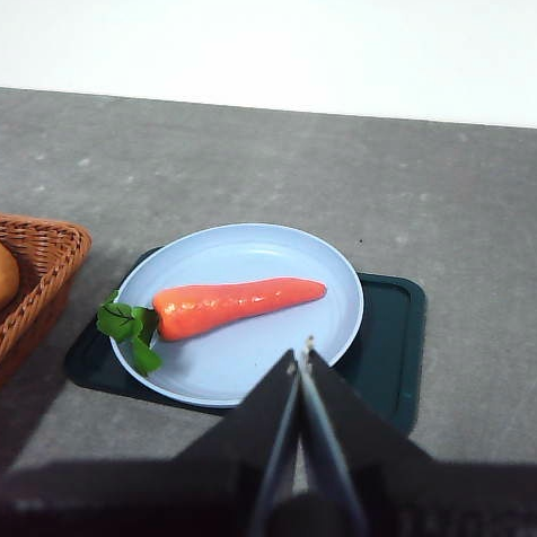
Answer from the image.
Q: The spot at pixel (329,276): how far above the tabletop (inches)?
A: 0.8 inches.
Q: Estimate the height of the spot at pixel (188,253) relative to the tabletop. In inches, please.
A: 1.0 inches.
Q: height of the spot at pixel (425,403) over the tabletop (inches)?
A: 0.0 inches.
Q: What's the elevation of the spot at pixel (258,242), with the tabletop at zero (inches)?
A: 0.9 inches.
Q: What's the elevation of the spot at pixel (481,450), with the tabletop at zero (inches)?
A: 0.0 inches.
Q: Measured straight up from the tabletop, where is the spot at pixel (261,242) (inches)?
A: 0.9 inches.
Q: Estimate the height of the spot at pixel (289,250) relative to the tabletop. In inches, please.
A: 0.8 inches.
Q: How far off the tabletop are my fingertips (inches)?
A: 8.4 inches.
